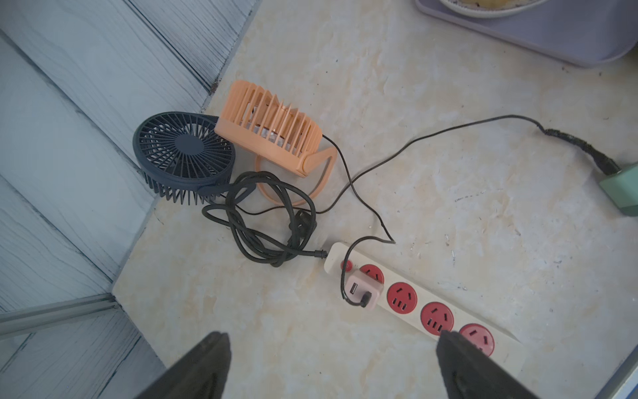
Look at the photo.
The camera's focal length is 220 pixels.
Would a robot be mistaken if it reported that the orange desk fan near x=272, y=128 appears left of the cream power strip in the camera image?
no
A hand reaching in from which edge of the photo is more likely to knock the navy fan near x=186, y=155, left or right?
left
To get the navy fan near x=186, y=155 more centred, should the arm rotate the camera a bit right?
no
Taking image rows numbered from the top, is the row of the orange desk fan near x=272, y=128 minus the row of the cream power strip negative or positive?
negative
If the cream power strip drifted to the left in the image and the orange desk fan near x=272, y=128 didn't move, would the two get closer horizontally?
yes
